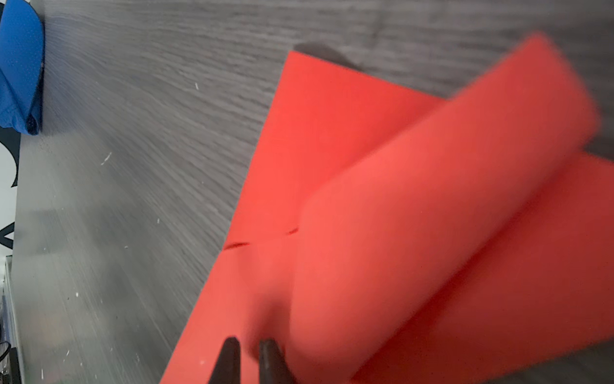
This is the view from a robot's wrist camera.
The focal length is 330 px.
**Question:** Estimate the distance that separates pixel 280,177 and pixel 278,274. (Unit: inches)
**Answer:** ~1.0 inches

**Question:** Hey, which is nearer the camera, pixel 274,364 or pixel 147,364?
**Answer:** pixel 274,364

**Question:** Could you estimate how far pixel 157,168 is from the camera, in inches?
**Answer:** ~5.7 inches

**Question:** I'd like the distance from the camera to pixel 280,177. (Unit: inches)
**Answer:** ~3.6 inches

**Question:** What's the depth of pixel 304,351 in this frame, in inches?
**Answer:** ~3.2 inches

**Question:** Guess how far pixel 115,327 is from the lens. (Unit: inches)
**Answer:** ~7.2 inches

